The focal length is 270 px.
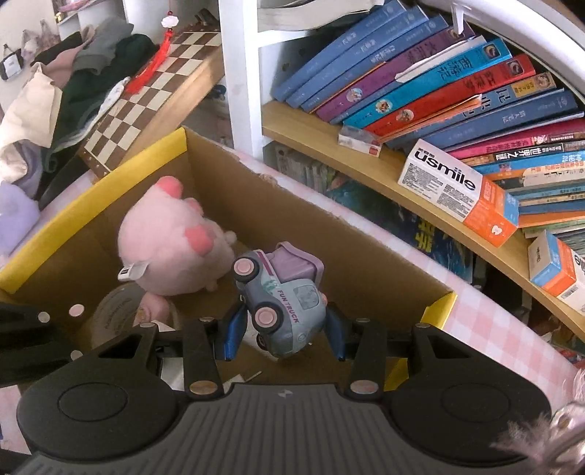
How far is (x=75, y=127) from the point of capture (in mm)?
319

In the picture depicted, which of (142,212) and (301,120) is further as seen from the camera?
(301,120)

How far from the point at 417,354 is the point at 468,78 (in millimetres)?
278

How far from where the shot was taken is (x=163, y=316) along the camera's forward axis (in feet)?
0.61

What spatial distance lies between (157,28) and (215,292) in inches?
25.12

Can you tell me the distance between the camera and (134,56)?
36.4 centimetres

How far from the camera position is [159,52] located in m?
0.30

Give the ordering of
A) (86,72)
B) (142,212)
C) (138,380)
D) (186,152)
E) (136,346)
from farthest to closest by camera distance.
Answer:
(86,72) → (186,152) → (142,212) → (136,346) → (138,380)

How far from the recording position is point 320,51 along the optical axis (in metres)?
0.28

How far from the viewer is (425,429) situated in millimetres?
40

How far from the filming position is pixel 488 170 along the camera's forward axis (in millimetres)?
240

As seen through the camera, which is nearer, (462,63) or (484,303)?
(462,63)

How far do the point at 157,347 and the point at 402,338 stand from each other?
0.08m

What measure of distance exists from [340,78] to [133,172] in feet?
0.86

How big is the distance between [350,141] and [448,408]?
31.3 centimetres

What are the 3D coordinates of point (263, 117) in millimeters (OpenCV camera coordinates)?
(-29, -178, 355)

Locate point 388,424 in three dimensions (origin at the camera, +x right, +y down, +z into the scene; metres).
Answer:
(0.021, 0.037, 0.044)

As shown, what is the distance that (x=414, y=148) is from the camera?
0.857 feet

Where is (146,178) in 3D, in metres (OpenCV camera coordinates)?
(-0.115, -0.055, 0.204)

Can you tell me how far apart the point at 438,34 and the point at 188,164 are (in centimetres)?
28.6

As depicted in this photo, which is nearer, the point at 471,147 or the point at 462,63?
the point at 462,63

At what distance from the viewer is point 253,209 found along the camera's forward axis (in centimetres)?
21.0

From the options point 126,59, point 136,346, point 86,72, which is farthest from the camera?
point 126,59
